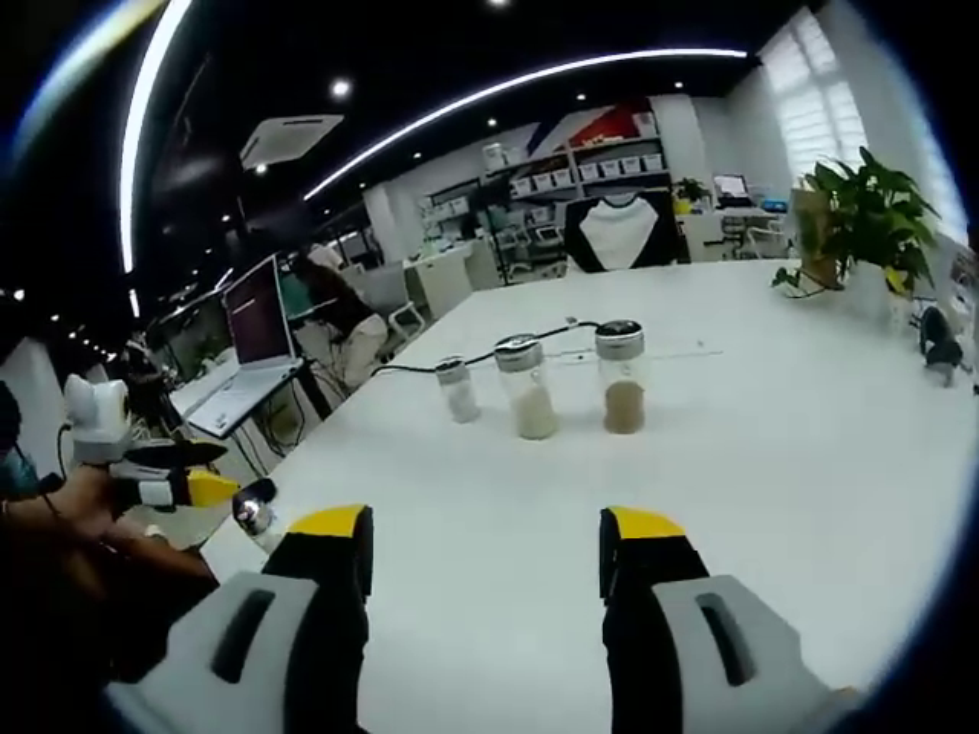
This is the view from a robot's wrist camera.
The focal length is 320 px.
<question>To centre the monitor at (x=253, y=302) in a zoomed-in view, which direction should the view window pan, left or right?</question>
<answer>left</answer>
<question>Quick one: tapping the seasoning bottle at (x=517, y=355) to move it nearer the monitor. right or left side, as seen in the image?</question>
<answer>right</answer>
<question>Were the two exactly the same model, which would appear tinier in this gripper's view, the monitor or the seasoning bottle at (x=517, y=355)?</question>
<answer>the monitor</answer>
